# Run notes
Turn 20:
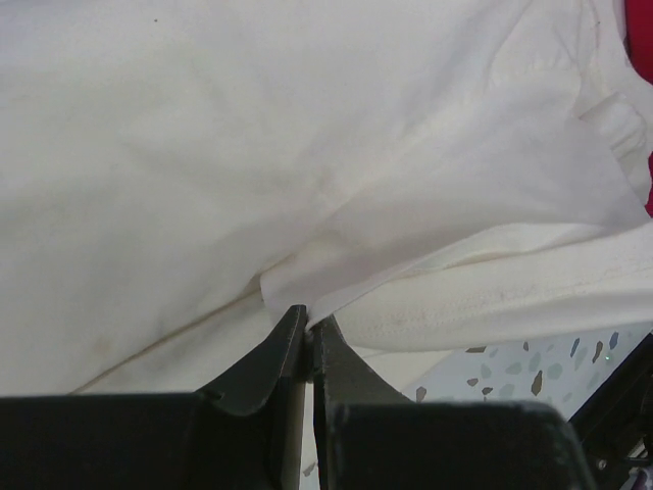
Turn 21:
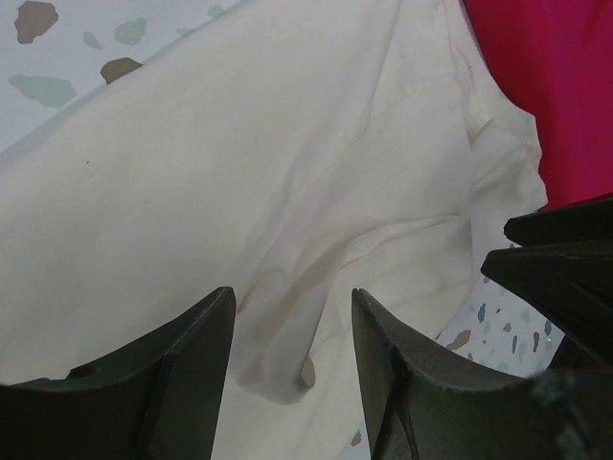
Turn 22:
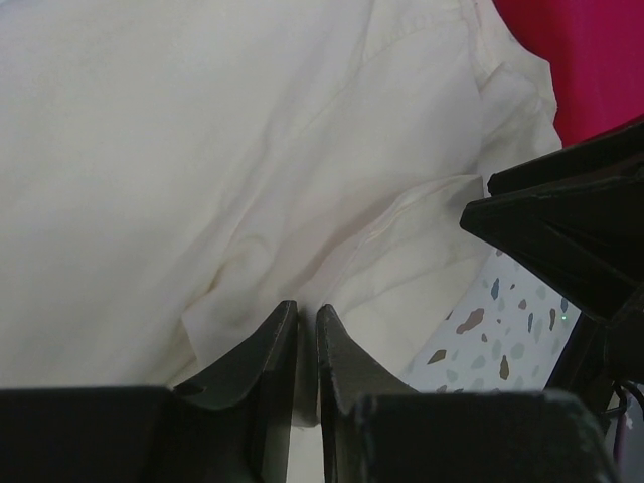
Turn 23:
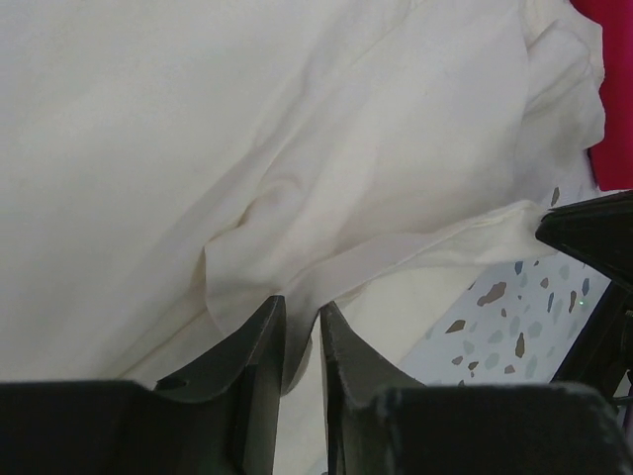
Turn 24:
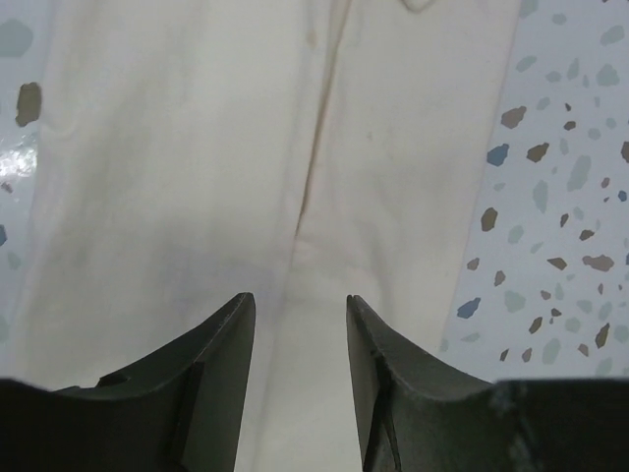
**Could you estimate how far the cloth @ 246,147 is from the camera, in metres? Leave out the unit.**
0.203

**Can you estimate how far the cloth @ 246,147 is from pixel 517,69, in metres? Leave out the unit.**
0.180

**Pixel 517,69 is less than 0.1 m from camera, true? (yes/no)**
No

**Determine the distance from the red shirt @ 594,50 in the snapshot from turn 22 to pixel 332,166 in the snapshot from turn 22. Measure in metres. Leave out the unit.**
0.237

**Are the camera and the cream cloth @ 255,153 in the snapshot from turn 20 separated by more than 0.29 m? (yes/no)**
No

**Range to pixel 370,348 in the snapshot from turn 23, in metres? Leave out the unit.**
0.095

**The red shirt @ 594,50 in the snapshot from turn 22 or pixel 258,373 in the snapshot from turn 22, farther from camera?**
red shirt @ 594,50 in the snapshot from turn 22

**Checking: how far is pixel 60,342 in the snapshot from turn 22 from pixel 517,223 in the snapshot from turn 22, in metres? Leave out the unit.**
0.196

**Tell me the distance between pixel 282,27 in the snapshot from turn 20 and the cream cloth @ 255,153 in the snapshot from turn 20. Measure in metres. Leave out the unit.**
0.056

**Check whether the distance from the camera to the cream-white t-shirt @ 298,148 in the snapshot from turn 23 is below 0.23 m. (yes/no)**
Yes

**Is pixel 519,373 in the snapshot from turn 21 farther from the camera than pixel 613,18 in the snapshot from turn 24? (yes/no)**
Yes

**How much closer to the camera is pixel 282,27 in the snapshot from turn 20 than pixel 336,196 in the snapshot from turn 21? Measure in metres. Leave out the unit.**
0.061

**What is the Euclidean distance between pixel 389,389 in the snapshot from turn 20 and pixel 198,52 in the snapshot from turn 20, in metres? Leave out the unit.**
0.150

